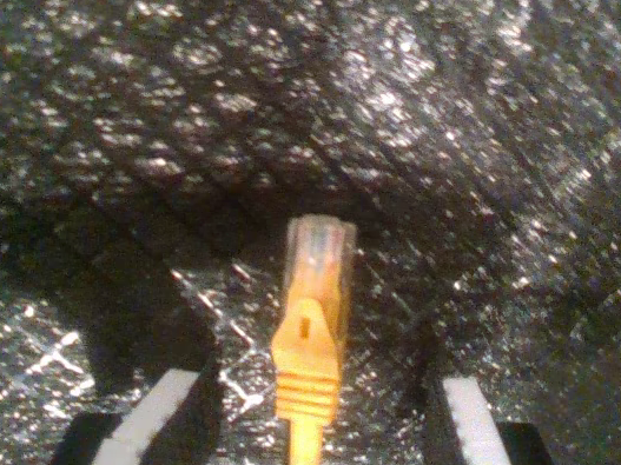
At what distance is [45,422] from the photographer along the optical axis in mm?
140

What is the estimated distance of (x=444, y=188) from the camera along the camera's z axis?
13.6 cm

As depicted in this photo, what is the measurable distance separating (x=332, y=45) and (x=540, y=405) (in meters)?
0.090

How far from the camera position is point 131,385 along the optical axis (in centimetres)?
14.0

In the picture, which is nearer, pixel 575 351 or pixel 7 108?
pixel 7 108

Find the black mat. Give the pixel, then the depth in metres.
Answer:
(104, 125), 0.122 metres

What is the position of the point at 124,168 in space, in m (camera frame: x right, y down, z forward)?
(-0.032, -0.011, 0.126)

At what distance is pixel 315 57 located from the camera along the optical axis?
0.123 meters

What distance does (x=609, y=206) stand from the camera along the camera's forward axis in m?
0.142

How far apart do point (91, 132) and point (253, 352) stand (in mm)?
52

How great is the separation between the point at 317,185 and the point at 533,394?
68 mm

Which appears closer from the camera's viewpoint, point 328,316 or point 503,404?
point 328,316

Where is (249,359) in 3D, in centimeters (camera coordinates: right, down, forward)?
(-1.2, 2.5, 14.2)

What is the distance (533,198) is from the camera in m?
0.139

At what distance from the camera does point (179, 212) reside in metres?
0.130

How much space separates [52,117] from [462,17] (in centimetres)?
7.2

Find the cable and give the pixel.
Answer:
(316,260)

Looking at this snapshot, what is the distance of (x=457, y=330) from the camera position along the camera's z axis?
147 millimetres

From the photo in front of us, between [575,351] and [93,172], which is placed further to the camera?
[575,351]
